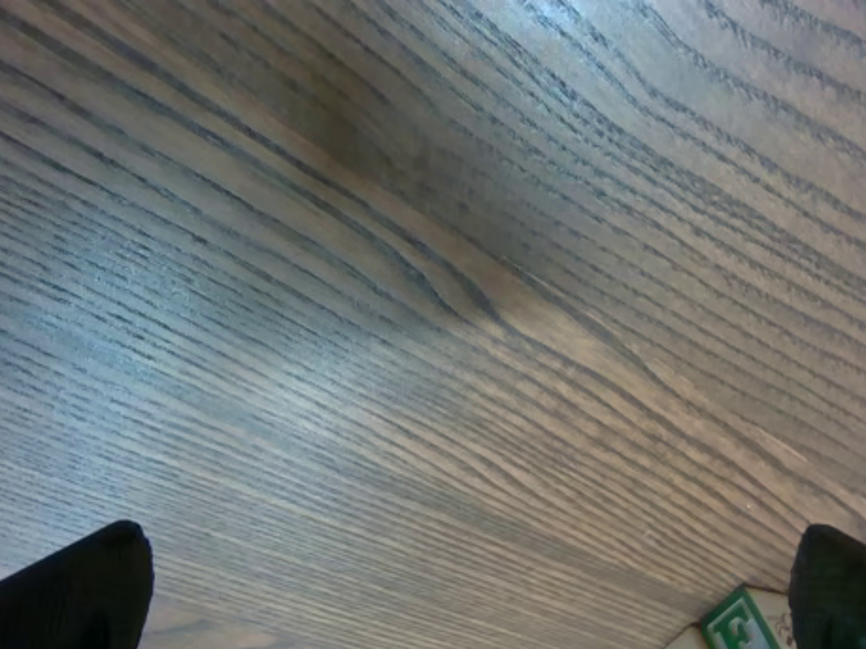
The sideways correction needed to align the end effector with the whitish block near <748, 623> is 11.3 cm to the right.
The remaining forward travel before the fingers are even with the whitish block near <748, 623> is 9.6 cm.
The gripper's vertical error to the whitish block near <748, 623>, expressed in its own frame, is 13.3 cm down.
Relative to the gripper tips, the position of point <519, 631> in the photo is lower.
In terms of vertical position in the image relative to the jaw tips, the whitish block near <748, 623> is further down.
